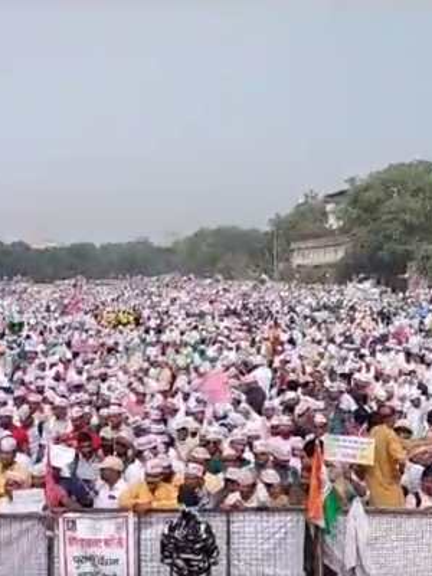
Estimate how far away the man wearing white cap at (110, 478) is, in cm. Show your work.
Opposite edges: (113, 455), (108, 509)
Physical size ≈ 39.9 cm
Apparent size = sqrt((113 - 108)^2 + (509 - 455)^2) = 54 px
Focal length ≈ 1290 px
Depth = focal length * physical size / apparent size = 1290 * 39.9 / 54 = 953.2 cm
